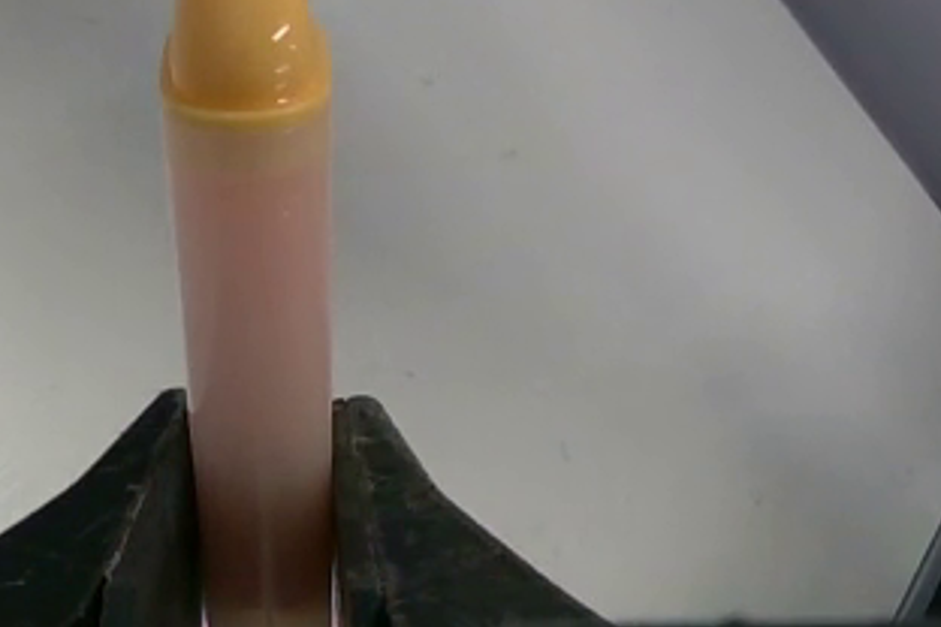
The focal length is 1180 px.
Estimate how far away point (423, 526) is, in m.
0.098
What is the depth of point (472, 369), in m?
0.404
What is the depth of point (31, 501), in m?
0.298
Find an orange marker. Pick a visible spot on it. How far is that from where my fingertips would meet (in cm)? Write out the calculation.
Where the fingertips would meet: at (270, 417), depth ~ 14.9 cm
Orange marker: at (242, 73), depth ~ 9.6 cm
Ahead = object depth - fingertip depth = 9.6 - 14.9 = -5.3 cm
Right of the fingertips ~ 0.0 cm
Down from the fingertips ~ -3.4 cm
Total distance = sqrt(ahead**2 + right**2 + down**2) = sqrt((-5.3)**2 + 0.0**2 + (-3.4)**2) = 6.3 cm
